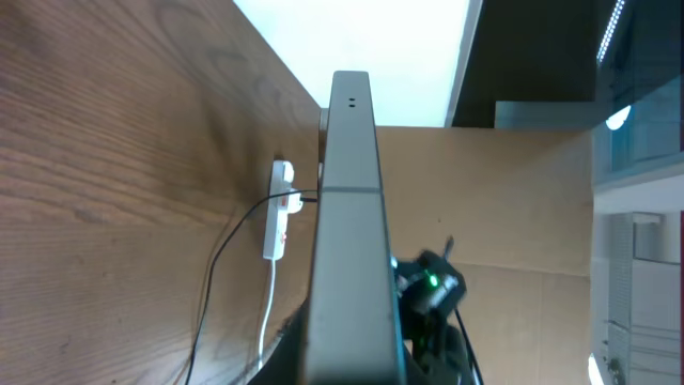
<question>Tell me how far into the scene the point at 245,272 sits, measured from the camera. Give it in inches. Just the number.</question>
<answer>25.3</answer>
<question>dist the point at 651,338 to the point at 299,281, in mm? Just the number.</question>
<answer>3352</answer>
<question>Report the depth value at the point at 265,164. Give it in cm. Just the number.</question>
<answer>69.3</answer>
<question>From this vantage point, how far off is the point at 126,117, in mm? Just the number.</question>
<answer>365</answer>
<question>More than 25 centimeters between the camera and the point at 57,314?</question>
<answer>Yes.</answer>
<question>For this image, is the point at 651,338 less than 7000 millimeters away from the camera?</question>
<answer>Yes.</answer>
